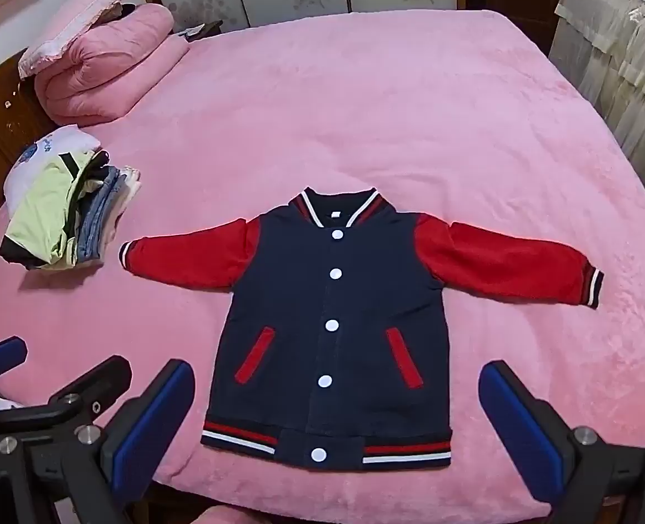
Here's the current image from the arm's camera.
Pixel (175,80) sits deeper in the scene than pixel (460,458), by 83.6cm.
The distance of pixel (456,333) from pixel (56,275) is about 86.0cm.
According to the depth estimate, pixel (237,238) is 57.3cm from the camera.
